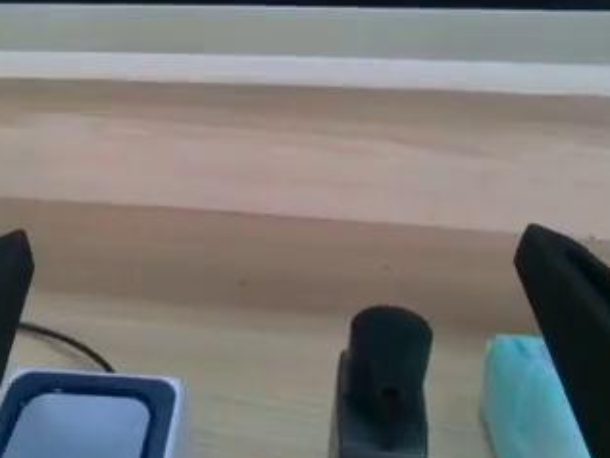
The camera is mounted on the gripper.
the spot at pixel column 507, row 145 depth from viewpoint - 54.0 centimeters
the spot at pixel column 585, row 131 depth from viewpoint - 53.2 centimeters
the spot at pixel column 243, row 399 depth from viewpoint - 39.2 centimeters
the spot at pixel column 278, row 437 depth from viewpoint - 36.6 centimeters
